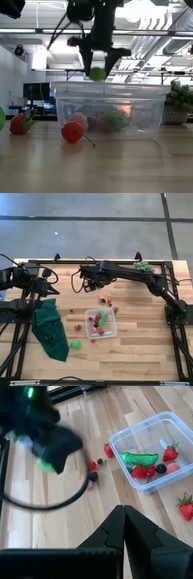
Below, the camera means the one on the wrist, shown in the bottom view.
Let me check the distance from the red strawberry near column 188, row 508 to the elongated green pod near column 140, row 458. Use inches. 6.3 inches.
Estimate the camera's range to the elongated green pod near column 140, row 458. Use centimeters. 41.2 centimeters.
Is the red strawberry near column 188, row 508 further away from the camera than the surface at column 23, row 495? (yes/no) No.
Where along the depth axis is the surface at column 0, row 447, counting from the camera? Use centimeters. 62.7 centimeters.
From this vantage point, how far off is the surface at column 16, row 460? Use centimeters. 58.6 centimeters.
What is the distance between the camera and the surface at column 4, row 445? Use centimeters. 62.3 centimeters.
